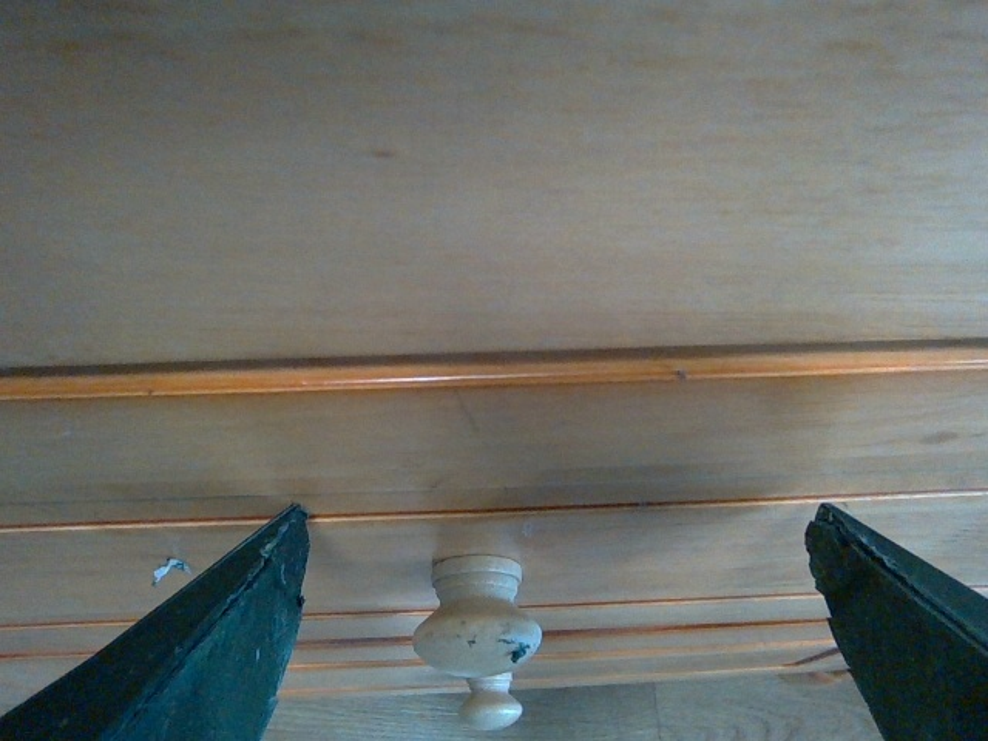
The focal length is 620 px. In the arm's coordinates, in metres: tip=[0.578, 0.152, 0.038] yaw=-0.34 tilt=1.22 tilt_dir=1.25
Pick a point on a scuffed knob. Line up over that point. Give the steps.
Scuffed knob: at (476, 625)
Where the gripper would land: (543, 515)
Error right in the image ≈ -0.012 m
Error up in the image ≈ -0.012 m
Image right, in the arm's axes = (cos(yaw), sin(yaw)) = (cos(-0.34), sin(-0.34)) = (0.943, -0.333)
Image up, in the arm's axes = (-sin(yaw), cos(yaw)) = (0.333, 0.943)
Move = error right × image right + error up × image up = -0.012 × (0.943, -0.333) + (-0.012) × (0.333, 0.943) = (-0.015, -0.007) m
New position = tip + move = (0.578, 0.152) + (-0.015, -0.007) = (0.563, 0.145) m
Distance to move = √((-0.015)² + (-0.007)²) = 0.017 m
Lined up to begin with (within 0.02 m)? 0.017 < 0.02, so yes
